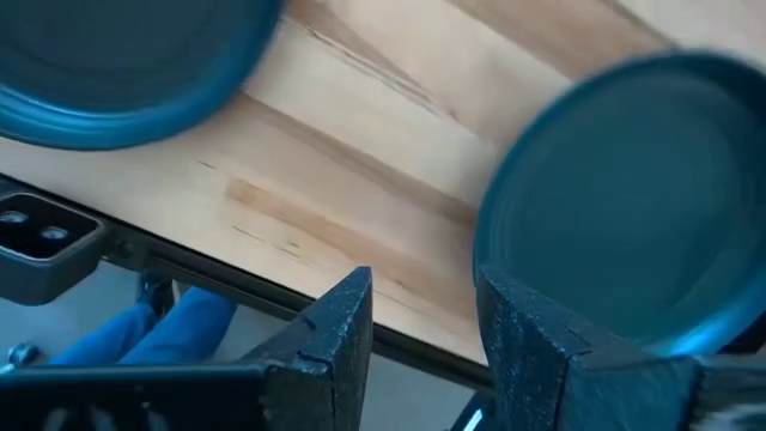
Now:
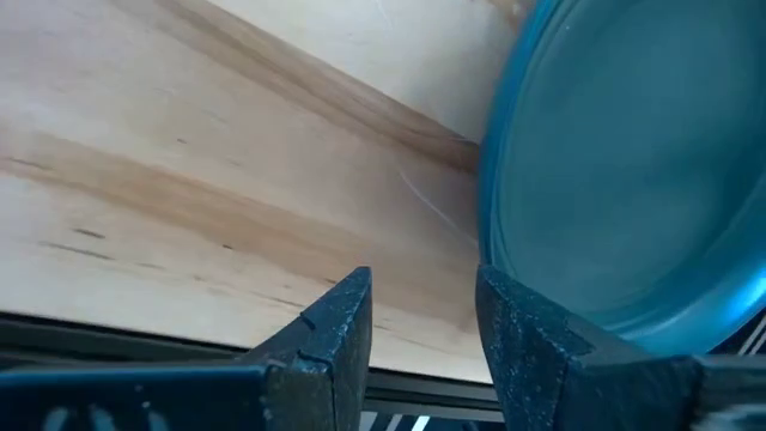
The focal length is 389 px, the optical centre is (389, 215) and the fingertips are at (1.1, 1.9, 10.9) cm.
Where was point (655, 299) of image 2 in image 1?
[638, 332]
